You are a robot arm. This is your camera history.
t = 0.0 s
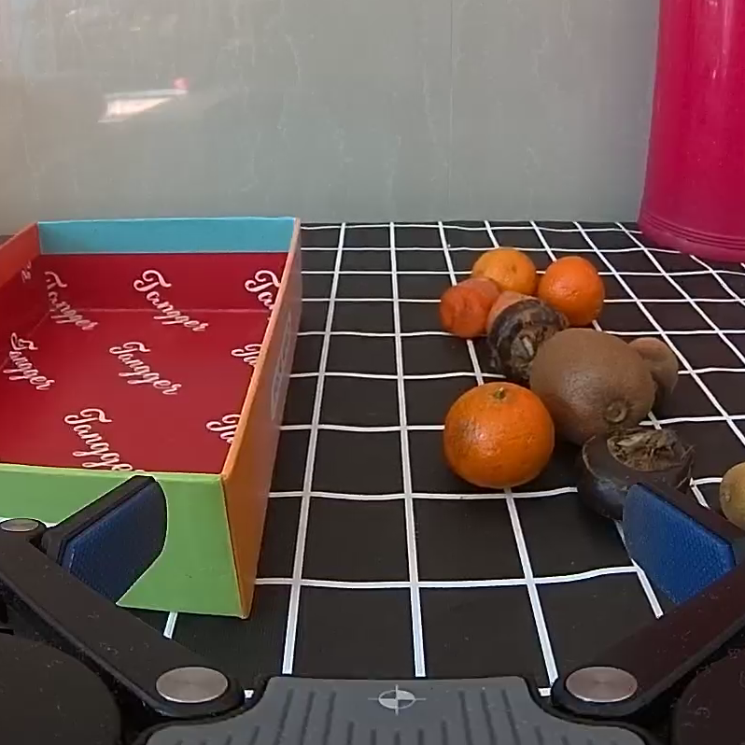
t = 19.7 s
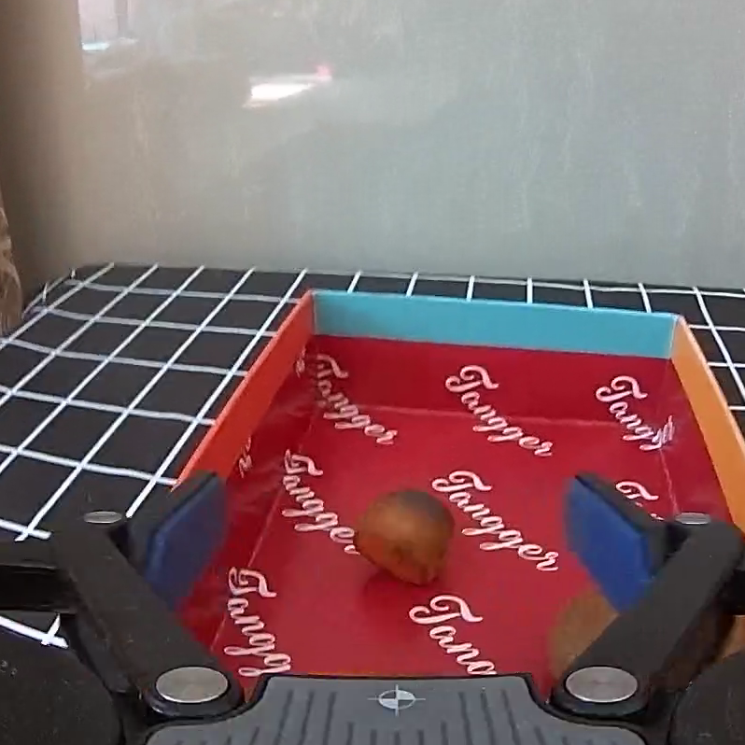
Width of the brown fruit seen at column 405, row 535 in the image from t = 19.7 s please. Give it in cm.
3.1 cm, roughly.
